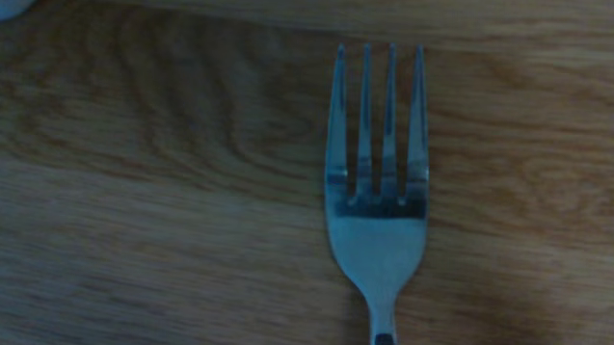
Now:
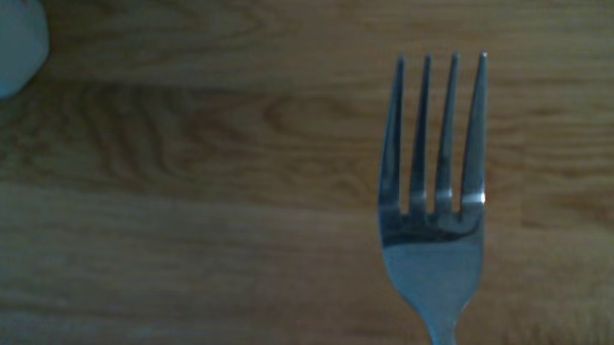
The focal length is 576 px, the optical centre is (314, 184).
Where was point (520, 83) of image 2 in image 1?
out of view
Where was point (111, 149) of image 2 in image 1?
[157, 113]
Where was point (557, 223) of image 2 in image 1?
out of view
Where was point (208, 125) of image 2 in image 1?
[305, 89]
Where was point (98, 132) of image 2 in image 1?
[139, 85]
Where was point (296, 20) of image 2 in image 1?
out of view
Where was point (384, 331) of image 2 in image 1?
out of view
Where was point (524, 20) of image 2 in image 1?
out of view
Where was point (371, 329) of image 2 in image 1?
out of view
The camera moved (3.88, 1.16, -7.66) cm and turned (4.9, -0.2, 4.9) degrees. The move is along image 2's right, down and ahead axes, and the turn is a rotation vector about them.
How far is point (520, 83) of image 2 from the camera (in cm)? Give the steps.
Same point in image 1: out of view, so can't triangulate
Depth by eye ≈ 22.8 cm
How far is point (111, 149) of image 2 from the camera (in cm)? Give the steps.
Same point in image 1: (157, 113)
Lens distortion: small
Corrected for the turn = (157, 113) rotated by (-4.9, 0.2, -4.9) degrees = (157, 176)
Parallax in x = 157 - 111 = 46 px
Pixels from centre = 157 - 314 = -157 px
Depth = (focal length × move right - pixels from centre × move ahead) / parallax = (576 × 3.88 - (-157) × (-7.66)) / 46 = (2234.88 - 1202.62) / 46 = 1032.26 / 46 = 22.4 cm
